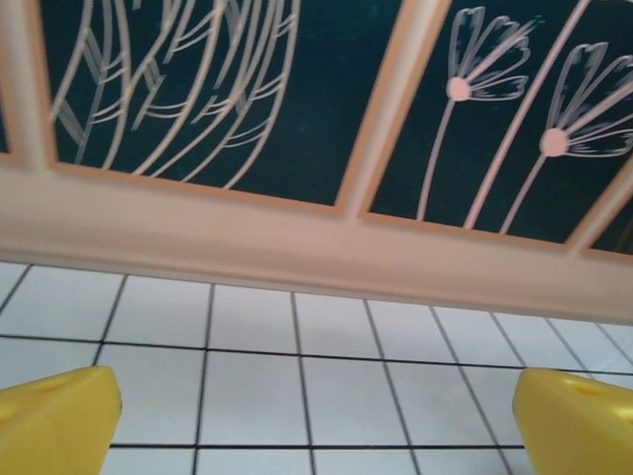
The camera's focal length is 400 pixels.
Estimate how far from the lens pixel <331, 177> is.
466 millimeters
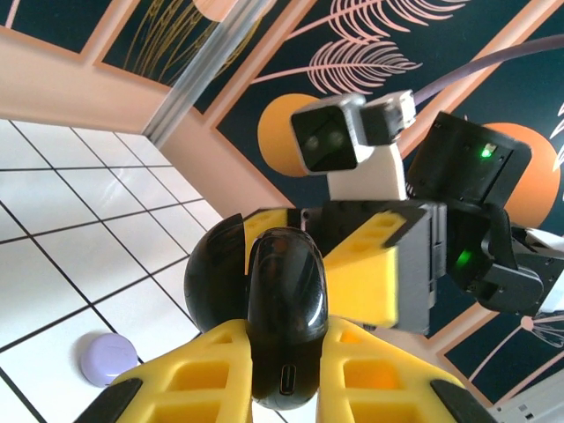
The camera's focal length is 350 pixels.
Estimate how far from the lens pixel <499, 284> is.
249 millimeters
